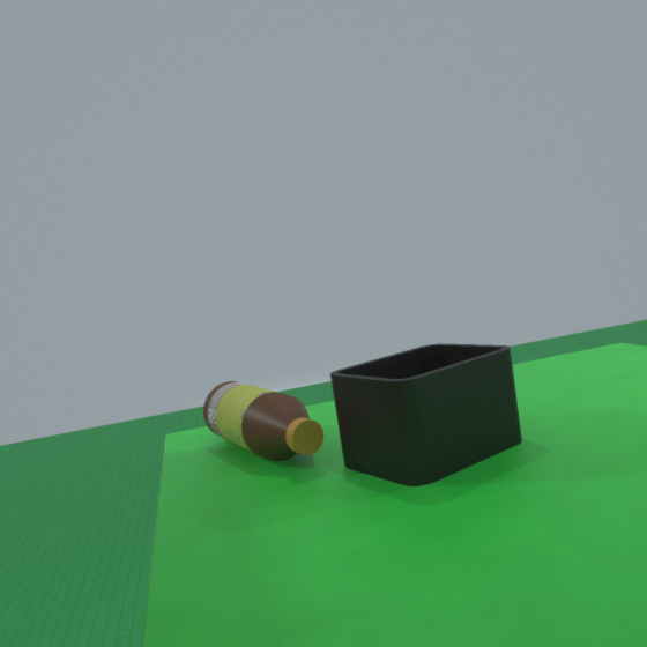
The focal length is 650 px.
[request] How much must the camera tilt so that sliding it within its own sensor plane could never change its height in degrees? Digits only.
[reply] 84
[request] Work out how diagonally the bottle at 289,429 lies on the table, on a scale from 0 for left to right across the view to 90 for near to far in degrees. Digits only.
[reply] 61
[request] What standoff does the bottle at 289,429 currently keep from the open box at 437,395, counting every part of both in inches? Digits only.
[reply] 0.5
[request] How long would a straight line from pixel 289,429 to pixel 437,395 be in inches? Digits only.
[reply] 5.3
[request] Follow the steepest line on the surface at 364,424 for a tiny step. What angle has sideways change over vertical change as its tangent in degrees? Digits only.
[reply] 0
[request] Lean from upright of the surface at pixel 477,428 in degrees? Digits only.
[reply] 0
